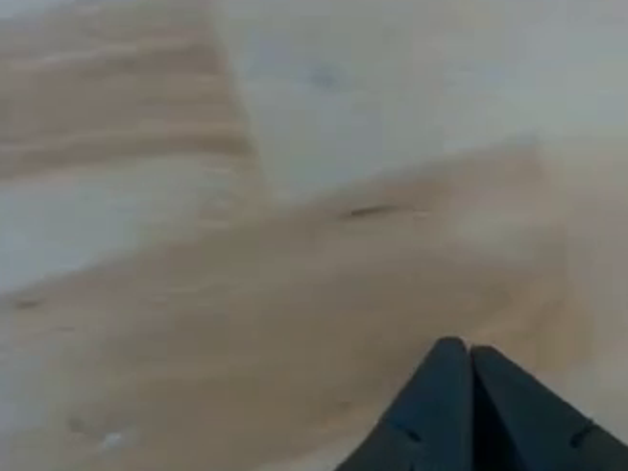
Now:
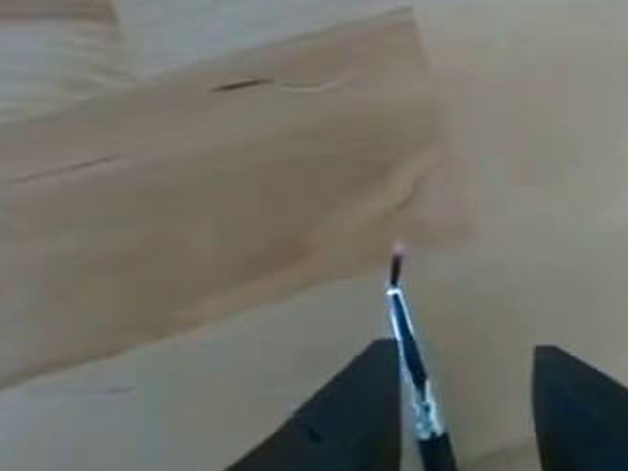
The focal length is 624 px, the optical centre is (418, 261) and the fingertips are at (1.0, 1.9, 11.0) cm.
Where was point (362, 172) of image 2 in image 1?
[479, 299]
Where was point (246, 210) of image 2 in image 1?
[364, 336]
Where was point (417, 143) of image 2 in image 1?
[536, 272]
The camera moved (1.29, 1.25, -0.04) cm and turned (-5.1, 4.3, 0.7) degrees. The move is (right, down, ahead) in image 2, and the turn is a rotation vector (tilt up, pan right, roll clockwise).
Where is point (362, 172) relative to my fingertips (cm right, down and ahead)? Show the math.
In image 1: (479, 299)
Lens distortion: small
Corrected for the turn = (479, 299) rotated by (5.1, -4.3, -0.7) degrees = (432, 243)
Parallax in y = 243 - 172 = 71 px
Pixels from centre = 243 - 261 = -18 px
Depth = (focal length · move down - pixels from centre · move ahead) / parallax = (624 · 1.25 - (-18) · (-0.04)) / 71 = (780 - 0.72) / 71 = 779.28 / 71 = 11.0 cm
Right of the camera = (x - centre x) · depth / focal length = (362 - 418) · 11.0 / 624 = -1.0 cm
Down from the camera = (y - centre y) · depth / focal length = (172 - 261) · 11.0 / 624 = -1.6 cm
From the fingertips = (right, down, depth) - fingertips = (-1.0, -1.6, 11.0) - (1.0, 1.9, 11.0) = (-2.0, -3.5, 0.0) cm
Would the fingertips close on that exact spot? no
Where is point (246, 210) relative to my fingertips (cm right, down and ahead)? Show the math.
In image 1: (364, 336)
Lens distortion: small
Corrected for the turn = (364, 336) rotated by (5.1, -4.3, -0.7) degrees = (318, 281)
Parallax in x = 318 - 246 = 72 px
Pixels from centre = 318 - 418 = -100 px
Depth = (focal length · move right - pixels from centre · move ahead) / parallax = (624 · 1.29 - (-100) · (-0.04)) / 72 = (804.96 - 4) / 72 = 800.96 / 72 = 11.1 cm
Right of the camera = (x - centre x) · depth / focal length = (246 - 418) · 11.1 / 624 = -3.1 cm
Down from the camera = (y - centre y) · depth / focal length = (210 - 261) · 11.1 / 624 = -0.9 cm
From the fingertips = (right, down, depth) - fingertips = (-3.1, -0.9, 11.1) - (1.0, 1.9, 11.0) = (-4.1, -2.8, 0.1) cm
Would the fingertips close on that exact spot? no
